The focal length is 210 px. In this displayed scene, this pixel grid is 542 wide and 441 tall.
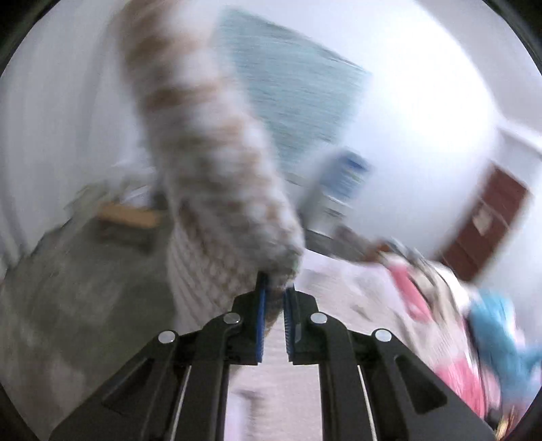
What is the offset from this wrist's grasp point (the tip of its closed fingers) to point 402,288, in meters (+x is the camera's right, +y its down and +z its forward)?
(0.459, 0.174, 0.471)

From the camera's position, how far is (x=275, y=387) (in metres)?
0.251

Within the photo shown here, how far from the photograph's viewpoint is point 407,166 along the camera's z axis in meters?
1.652

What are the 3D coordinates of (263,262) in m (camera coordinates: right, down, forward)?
(-0.004, 0.019, 0.114)

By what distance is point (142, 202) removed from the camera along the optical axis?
3.298ft

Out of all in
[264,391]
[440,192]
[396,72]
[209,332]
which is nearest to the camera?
[209,332]

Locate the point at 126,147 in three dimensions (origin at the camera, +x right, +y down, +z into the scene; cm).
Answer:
(-96.1, -54.4, 107.7)

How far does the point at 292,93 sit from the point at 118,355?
1.891 metres

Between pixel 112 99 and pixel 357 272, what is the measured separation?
5.150 feet

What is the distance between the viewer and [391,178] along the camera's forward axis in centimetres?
172.6

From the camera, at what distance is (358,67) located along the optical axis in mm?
1208

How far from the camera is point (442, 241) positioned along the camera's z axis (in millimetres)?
2228

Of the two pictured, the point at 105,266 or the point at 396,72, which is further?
the point at 396,72

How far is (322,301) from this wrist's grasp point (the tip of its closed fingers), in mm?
370

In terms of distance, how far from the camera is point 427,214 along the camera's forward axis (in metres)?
1.957

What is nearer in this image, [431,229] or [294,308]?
[294,308]

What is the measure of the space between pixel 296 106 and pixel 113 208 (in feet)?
4.741

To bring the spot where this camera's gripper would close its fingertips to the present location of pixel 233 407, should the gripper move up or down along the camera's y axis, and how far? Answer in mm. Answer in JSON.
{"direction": "down", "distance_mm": 208}

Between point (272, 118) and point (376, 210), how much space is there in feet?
4.293

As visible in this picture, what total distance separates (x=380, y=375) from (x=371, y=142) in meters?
1.900

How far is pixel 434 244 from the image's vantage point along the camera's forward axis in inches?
87.93

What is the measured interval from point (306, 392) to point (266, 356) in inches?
3.70

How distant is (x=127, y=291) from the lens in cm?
68.7

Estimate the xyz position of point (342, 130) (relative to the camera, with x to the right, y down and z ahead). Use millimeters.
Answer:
(597, -814, 1524)

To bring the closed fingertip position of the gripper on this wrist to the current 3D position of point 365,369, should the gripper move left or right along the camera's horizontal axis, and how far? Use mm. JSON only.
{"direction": "right", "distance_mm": 35}

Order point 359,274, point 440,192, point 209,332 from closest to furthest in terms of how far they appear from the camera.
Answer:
point 209,332, point 359,274, point 440,192

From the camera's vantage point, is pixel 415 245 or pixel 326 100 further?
pixel 415 245
